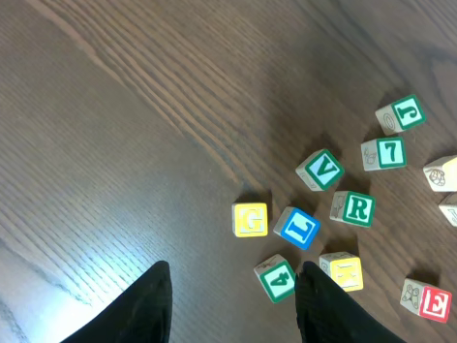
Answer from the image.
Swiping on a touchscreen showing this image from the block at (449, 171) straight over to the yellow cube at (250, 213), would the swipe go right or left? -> left
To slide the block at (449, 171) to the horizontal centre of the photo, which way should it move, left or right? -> left
